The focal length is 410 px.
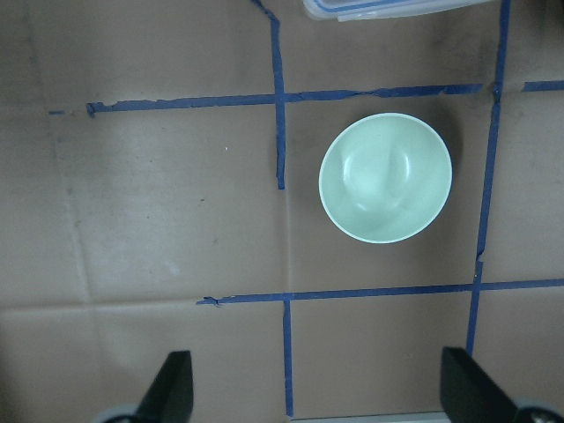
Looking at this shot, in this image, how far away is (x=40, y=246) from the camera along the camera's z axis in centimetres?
48.4

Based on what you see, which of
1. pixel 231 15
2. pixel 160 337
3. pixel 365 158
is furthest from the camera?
pixel 160 337

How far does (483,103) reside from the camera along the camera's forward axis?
445mm

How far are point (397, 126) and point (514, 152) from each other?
0.148 metres

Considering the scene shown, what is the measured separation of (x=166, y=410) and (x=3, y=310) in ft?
1.692

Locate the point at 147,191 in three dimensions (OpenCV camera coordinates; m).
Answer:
(-0.160, -0.020, 0.467)

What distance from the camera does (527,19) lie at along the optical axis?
421 mm

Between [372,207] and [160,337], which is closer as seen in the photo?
[372,207]

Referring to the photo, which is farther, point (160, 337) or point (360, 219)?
point (160, 337)

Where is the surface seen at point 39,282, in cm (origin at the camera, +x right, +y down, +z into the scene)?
(-30.4, 9.0, 49.8)

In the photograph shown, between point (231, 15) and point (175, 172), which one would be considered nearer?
point (231, 15)

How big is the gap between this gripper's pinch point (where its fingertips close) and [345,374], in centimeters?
42.1

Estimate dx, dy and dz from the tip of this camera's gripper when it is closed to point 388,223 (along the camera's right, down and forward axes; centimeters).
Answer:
(10.1, -4.4, 29.2)

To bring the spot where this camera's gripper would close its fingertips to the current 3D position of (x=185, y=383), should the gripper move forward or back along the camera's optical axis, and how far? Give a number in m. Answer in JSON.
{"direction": "back", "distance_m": 0.024}

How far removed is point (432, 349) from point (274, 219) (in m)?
0.273

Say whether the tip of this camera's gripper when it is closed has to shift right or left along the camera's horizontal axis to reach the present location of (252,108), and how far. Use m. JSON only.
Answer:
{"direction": "left", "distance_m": 0.049}

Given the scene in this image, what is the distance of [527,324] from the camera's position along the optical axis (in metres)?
0.527

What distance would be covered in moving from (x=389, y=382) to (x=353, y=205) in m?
0.262

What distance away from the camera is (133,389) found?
1.791ft

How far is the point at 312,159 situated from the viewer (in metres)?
0.461

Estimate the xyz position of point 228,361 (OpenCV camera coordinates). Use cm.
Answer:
(-7.7, 20.1, 53.5)

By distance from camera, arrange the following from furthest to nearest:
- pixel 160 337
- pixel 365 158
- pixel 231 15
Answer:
pixel 160 337 → pixel 365 158 → pixel 231 15

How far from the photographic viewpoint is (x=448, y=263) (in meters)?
0.499

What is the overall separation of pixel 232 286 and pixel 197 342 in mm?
92

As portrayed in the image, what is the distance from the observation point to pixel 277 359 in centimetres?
53.4

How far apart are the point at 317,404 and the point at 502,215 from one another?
0.346m

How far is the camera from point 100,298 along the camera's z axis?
50.6cm
